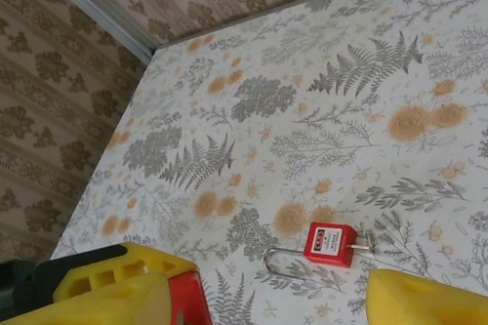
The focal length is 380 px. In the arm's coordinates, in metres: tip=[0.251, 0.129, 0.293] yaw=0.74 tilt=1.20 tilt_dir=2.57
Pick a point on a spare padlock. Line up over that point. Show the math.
Spare padlock: at (329, 244)
Where the gripper would land: below the picture
Gap right in the picture ≈ -0.091 m
Gap up in the picture ≈ 0.130 m
Picture right, in the arm's axes = (cos(yaw), sin(yaw)) = (cos(0.74), sin(0.74)) = (0.738, 0.674)
Picture up, in the arm's axes = (-sin(yaw), cos(yaw)) = (-0.674, 0.738)
Move = gap right × picture right + gap up × picture up = -0.091 × (0.738, 0.674) + 0.130 × (-0.674, 0.738) = (-0.155, 0.035) m
Goal = tip + move = (0.251, 0.129) + (-0.155, 0.035) = (0.096, 0.164) m
Distance to move = √((-0.155)² + 0.035²) = 0.159 m
Already lined up (within 0.02 m)? 0.159 ≥ 0.02, so no
